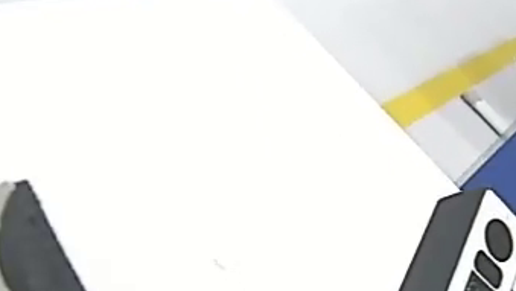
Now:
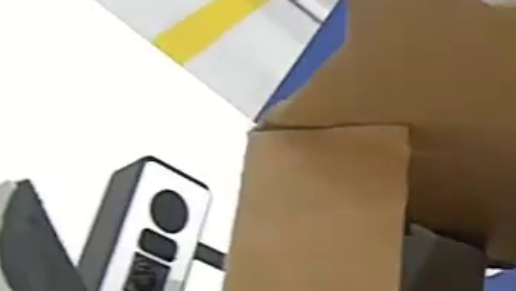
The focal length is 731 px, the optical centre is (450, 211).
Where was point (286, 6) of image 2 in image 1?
[463, 109]
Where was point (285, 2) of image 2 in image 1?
[462, 105]
